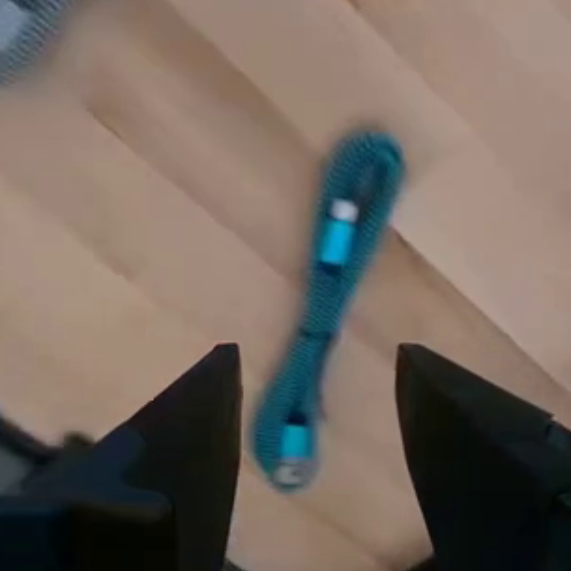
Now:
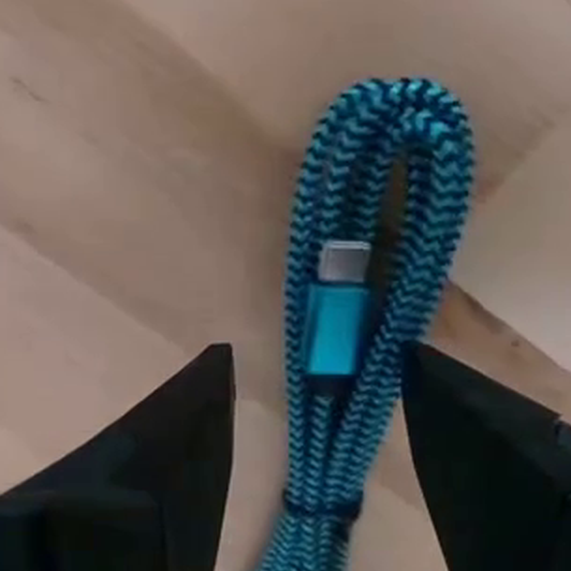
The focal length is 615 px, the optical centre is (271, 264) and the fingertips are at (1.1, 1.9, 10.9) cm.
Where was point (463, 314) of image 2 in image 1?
[394, 241]
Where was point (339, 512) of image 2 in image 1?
[328, 333]
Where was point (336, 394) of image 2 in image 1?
[333, 271]
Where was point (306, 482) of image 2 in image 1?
[313, 319]
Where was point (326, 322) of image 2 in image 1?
[333, 238]
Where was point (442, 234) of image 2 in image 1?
[390, 202]
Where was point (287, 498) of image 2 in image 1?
[302, 329]
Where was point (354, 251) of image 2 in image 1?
[348, 207]
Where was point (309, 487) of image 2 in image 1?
[315, 322]
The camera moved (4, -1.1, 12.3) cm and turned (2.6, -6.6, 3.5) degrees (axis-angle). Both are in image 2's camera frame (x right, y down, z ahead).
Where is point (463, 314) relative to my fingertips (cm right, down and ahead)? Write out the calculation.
Same point in image 1: (394, 241)
Lens distortion: small
With the camera's turn undone = (394, 241) rotated by (-2.6, 6.6, -3.5) degrees = (469, 259)
Shift in y = 259 − 314 = -55 px
Pixels from centre = 259 − 264 = -5 px
Depth = (focal length × move down − pixels from centre × move ahead) / shift = (615 × (-1.1) − (-5) × 12.3) / (-55) = (-676.5 − (-61.5)) / (-55) = -615 / (-55) = 11.2 cm
Right of the camera = (x − centre x) × depth / focal length = (463 − 271) × 11.2 / 615 = 3.5 cm
Down from the camera = (y − centre y) × depth / focal length = (314 − 264) × 11.2 / 615 = 0.9 cm
From the fingertips = (right, down, depth) − fingertips = (3.5, 0.9, 11.2) − (1.1, 1.9, 10.9) = (2.4, -1.0, 0.3) cm
Is that point where the fingertips would close? maybe
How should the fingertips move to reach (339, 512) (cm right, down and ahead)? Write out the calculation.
Same point in image 1: (328, 333)
Lens distortion: small
With the camera's turn undone = (328, 333) rotated by (-2.6, 6.6, -3.5) degrees = (406, 357)
Shift in y = 357 − 512 = -155 px
Pixels from centre = 357 − 264 = 93 px
Depth = (focal length × move down − pixels from centre × move ahead) / shift = (615 × (-1.1) − 93 × 12.3) / (-155) = (-676.5 − 1143.9) / (-155) = -1820.4 / (-155) = 11.7 cm
Right of the camera = (x − centre x) × depth / focal length = (339 − 271) × 11.7 / 615 = 1.3 cm
Down from the camera = (y − centre y) × depth / focal length = (512 − 264) × 11.7 / 615 = 4.7 cm
From the fingertips = (right, down, depth) − fingertips = (1.3, 4.7, 11.7) − (1.1, 1.9, 10.9) = (0.2, 2.8, 0.8) cm
Is that point where the fingertips would close? no
